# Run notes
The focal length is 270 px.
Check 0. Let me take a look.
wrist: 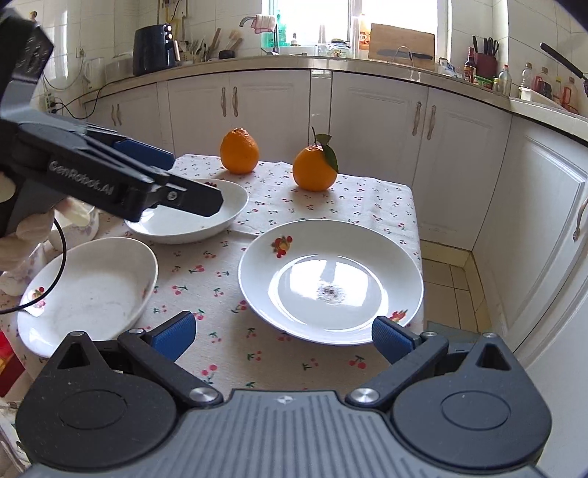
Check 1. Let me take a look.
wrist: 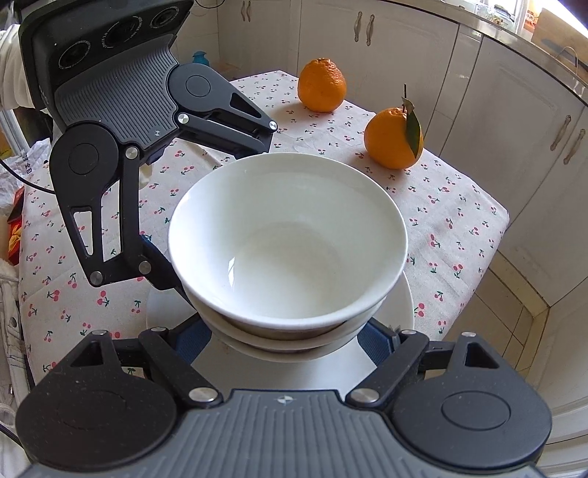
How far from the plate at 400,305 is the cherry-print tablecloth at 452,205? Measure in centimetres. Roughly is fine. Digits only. 20
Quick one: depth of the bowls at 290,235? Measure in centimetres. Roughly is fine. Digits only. 16
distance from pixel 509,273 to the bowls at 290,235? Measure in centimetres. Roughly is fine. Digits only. 112
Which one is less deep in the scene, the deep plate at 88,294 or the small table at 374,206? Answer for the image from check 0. deep plate
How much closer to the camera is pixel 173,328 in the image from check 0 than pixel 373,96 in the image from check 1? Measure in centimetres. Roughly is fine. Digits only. 86
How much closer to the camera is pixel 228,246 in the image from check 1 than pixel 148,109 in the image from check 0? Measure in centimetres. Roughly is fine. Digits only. 109
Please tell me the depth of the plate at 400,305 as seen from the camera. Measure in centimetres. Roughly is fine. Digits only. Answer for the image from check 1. 19
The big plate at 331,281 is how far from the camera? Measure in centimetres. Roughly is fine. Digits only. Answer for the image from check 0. 29
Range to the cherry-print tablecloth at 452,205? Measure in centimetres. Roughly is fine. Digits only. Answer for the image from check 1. 30
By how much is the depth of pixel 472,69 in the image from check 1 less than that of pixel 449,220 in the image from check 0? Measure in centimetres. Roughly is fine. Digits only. 49
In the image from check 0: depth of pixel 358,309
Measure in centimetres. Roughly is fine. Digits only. 25
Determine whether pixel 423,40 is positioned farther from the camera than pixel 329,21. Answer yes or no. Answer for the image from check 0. no
